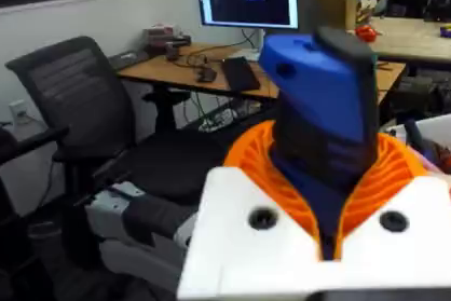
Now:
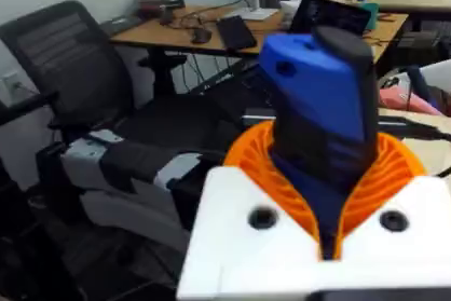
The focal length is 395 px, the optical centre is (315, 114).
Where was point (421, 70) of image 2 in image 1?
[417, 124]
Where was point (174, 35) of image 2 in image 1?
[179, 72]
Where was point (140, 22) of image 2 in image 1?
[147, 57]
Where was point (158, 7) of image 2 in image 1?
[165, 43]
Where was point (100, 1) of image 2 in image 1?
[110, 38]
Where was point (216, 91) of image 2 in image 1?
[217, 133]
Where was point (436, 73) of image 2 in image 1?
[431, 128]
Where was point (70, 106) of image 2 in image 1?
[75, 138]
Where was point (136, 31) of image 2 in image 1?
[143, 67]
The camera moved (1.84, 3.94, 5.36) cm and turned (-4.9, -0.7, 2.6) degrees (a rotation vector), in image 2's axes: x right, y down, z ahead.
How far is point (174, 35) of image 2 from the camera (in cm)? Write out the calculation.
Same point in image 1: (179, 72)
Lens distortion: small
With the camera's turn undone = (179, 72) rotated by (4.9, 0.7, -2.6) degrees = (180, 44)
Shift in y = 44 - 35 = 9 px, too small to triangulate
Estimated depth ≈ 189.3 cm
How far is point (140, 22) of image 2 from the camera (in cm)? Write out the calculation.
Same point in image 1: (147, 57)
Lens distortion: small
With the camera's turn undone = (147, 57) rotated by (4.9, 0.7, -2.6) degrees = (147, 30)
Shift in y = 30 - 22 = 8 px, too small to triangulate
Estimated depth ≈ 213.7 cm
